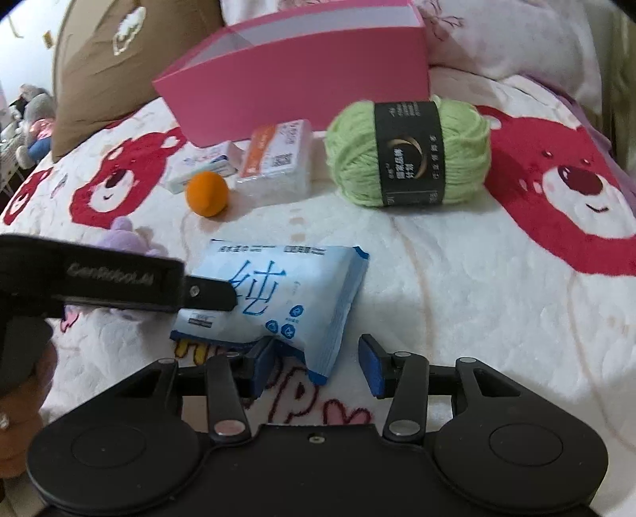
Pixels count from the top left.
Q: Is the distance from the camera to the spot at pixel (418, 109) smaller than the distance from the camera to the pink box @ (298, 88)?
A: yes
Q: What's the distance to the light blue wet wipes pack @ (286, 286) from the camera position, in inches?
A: about 6.3 inches
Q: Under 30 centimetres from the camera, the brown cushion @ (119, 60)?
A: no
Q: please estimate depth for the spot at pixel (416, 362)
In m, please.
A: about 0.090 metres
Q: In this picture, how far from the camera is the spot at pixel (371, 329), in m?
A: about 0.159 metres
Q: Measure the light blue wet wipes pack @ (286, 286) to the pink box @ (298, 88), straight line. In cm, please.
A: about 21.2 centimetres
